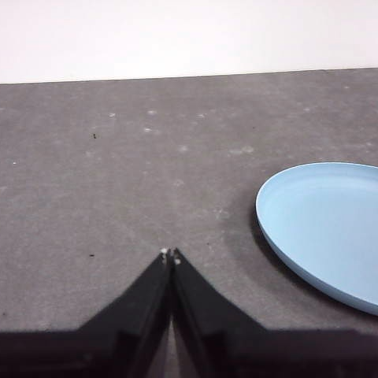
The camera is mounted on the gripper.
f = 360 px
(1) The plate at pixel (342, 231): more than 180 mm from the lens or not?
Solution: Yes.
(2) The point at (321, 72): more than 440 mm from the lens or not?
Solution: Yes.
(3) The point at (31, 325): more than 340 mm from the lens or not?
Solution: No.
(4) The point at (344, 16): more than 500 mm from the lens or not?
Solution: Yes.
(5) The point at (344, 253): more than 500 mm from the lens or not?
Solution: No.
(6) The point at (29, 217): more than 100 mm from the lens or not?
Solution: Yes.
